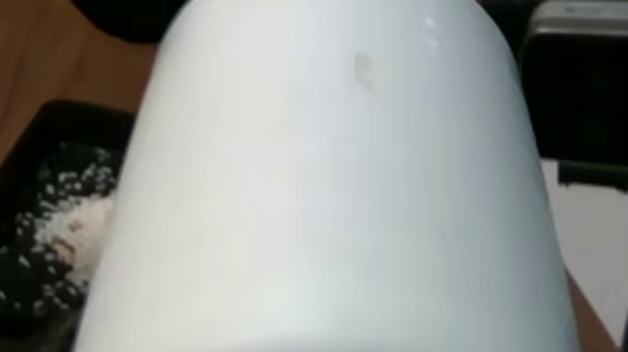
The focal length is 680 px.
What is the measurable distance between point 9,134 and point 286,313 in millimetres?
648

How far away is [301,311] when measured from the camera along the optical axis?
0.065m

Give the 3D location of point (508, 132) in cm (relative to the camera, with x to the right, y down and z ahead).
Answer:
(2.8, -0.6, 9.5)

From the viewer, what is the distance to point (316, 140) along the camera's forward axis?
0.080 meters

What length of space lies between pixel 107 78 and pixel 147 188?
74.4 centimetres

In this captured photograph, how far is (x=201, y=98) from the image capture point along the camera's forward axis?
0.092 meters

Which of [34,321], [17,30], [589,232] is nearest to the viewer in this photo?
[34,321]

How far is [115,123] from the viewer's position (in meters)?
0.663

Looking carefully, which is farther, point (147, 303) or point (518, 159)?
point (518, 159)

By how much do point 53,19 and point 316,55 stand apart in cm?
86.6

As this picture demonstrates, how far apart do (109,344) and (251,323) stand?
0.017m

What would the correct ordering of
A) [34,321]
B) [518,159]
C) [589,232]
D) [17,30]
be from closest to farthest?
[518,159] < [34,321] < [589,232] < [17,30]

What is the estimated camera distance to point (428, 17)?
0.103m

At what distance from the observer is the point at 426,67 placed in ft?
0.308

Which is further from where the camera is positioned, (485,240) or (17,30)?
(17,30)

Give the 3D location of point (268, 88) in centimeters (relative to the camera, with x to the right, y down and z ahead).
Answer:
(-0.6, -1.2, 8.9)

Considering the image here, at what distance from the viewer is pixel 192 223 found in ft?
0.252

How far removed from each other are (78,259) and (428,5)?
19.12 inches

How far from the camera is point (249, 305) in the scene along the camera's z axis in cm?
6.7

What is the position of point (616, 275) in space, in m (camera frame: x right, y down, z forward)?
(0.296, 0.097, 0.656)

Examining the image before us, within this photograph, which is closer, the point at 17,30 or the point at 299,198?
the point at 299,198

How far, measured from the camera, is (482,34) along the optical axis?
0.110m

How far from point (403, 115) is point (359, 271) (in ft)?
0.083
